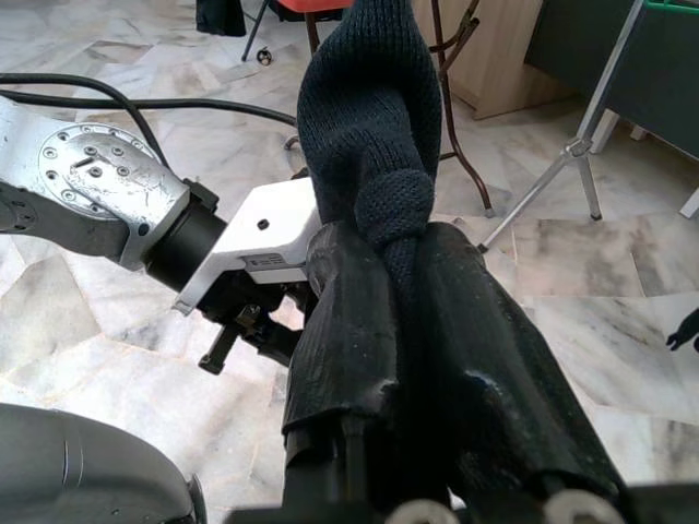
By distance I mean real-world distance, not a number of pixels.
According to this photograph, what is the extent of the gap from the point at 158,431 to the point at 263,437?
0.696 feet

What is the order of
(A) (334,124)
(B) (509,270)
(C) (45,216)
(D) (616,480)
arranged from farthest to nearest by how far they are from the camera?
1. (B) (509,270)
2. (C) (45,216)
3. (A) (334,124)
4. (D) (616,480)

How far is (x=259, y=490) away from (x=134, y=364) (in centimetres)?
40.4

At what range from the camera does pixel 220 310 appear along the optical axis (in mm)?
217

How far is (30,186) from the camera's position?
0.196 m

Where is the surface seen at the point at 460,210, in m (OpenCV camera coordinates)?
(0.327, -0.147, 1.317)

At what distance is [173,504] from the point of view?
42.9 centimetres

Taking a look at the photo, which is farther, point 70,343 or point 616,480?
point 70,343

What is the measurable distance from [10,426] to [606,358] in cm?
107.7

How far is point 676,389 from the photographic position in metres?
0.954

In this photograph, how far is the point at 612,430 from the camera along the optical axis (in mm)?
890

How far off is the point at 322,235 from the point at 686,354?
1227 millimetres

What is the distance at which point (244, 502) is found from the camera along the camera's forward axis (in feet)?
2.621

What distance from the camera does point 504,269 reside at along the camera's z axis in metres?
1.163

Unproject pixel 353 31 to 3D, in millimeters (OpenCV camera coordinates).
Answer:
(0, -45, 86)

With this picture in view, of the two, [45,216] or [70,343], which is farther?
[70,343]

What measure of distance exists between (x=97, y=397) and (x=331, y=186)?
1.032 meters

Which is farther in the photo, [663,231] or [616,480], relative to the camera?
[663,231]

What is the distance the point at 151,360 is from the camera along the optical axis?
98.2cm

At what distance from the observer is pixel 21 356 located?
979 millimetres

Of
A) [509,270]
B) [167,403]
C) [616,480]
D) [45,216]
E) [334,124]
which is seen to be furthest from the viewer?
[509,270]

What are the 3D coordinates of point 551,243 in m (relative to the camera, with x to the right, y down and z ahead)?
(0.562, -0.043, 1.233)

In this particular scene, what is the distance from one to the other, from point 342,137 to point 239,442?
0.901m
